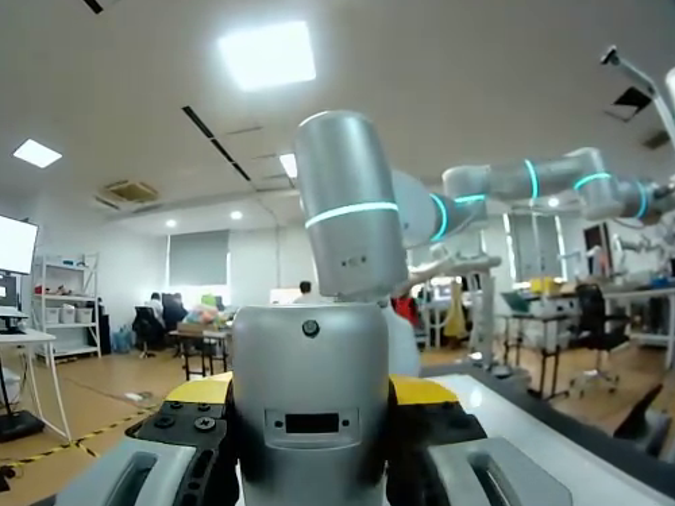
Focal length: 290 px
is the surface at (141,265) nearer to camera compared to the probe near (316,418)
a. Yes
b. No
b. No
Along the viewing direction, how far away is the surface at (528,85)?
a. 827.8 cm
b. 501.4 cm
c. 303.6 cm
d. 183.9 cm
d. 183.9 cm
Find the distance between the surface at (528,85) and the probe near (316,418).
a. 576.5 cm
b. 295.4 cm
b. 295.4 cm
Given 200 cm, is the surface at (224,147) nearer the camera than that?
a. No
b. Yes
a. No
